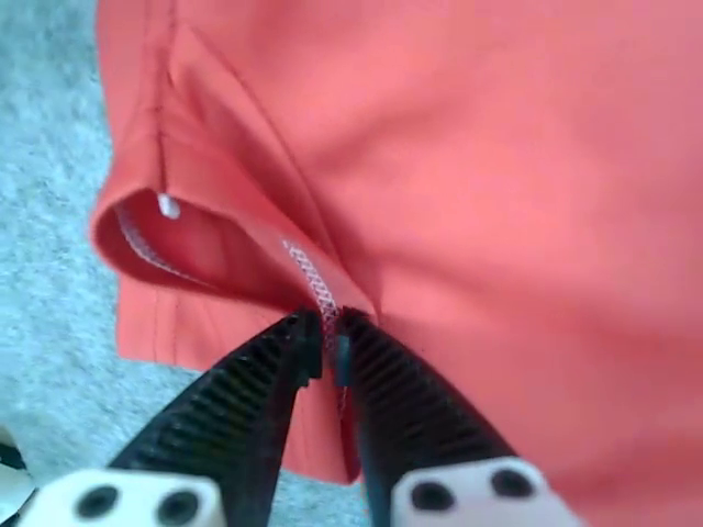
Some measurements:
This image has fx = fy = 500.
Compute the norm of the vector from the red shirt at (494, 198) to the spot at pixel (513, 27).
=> Roughly 3.5 cm
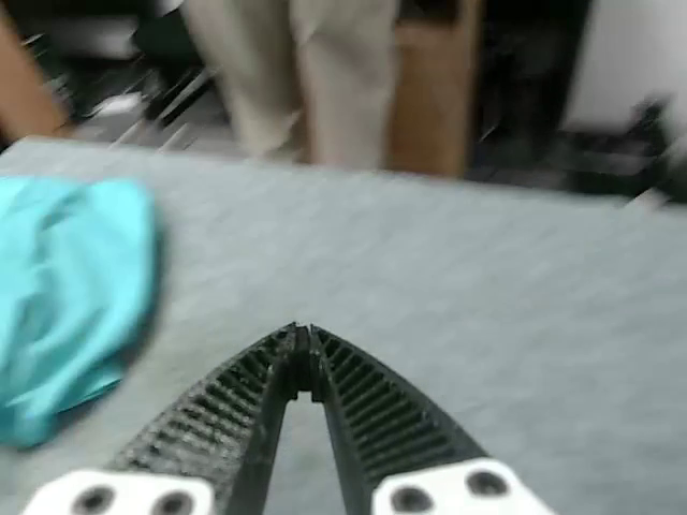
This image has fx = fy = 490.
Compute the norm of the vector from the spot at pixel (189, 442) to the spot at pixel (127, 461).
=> Roughly 1.0 cm
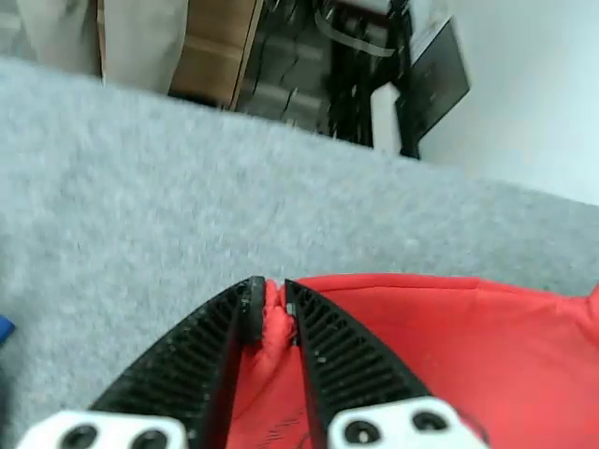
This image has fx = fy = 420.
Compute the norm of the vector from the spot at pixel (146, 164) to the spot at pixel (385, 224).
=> Roughly 26.0 cm
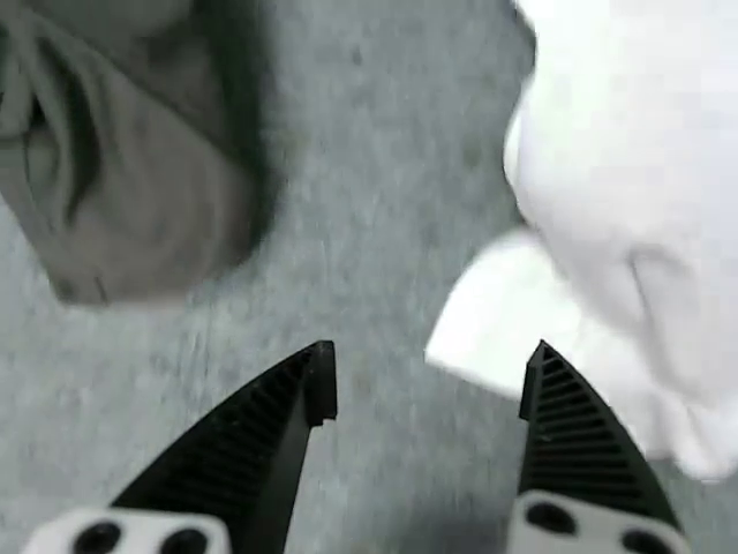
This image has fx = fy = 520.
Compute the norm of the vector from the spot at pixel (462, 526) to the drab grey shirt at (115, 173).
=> Roughly 20.7 cm
